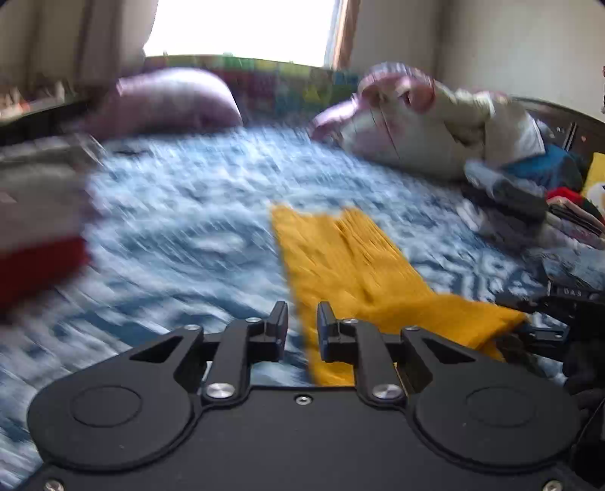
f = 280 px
Range to the spot at (242, 452)?
Approx. 4.2 cm.
From where the camera stands, is the spot at (123, 90) or the spot at (369, 382) closer?
The spot at (369, 382).
What's the distance to the spot at (327, 145) from the camera position?
Approx. 118.9 cm.
Find out if the spot at (342, 91) is farther than 72 cm from the camera
Yep.
How far does the spot at (255, 78) lie from the point of view of this shot?
Approx. 149.5 cm.
What is the direct line distance between the spot at (521, 388) and the spot at (369, 382)?
Approx. 4.2 cm.
